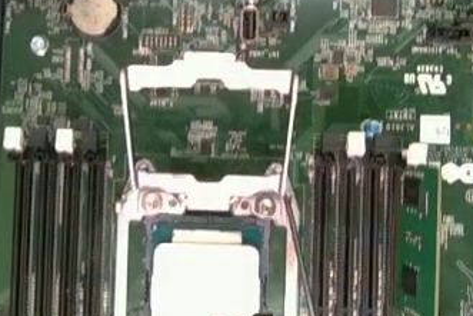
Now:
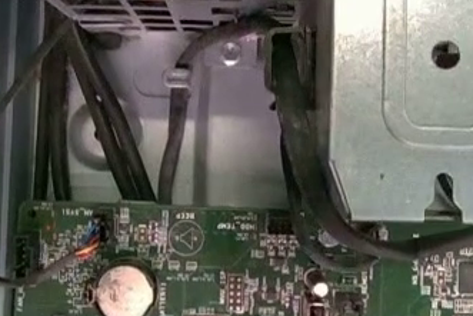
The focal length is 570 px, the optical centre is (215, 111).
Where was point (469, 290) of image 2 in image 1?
[380, 13]
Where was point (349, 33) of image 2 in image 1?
out of view
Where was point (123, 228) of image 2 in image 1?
out of view
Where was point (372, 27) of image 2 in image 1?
out of view
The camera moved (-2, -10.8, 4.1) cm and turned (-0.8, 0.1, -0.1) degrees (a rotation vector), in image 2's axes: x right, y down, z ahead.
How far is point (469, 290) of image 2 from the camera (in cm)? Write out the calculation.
In image 1: (380, 13)
Lens distortion: small
Corrected for the turn = (380, 13) rotated by (0.8, -0.1, 0.1) degrees = (380, 5)
Parallax in y = 5 - 290 = -285 px
Pixels from centre = 5 - 111 = -106 px
Depth = (focal length * move down - pixels from centre * move ahead) / parallax = (570 * (-10.8) - (-106) * 4.1) / (-285) = (-6156 - (-434.6)) / (-285) = -5721.4 / (-285) = 20.1 cm
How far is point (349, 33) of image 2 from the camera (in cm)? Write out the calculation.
In image 1: out of view, so can't triangulate
Estimated depth: about 12.1 cm
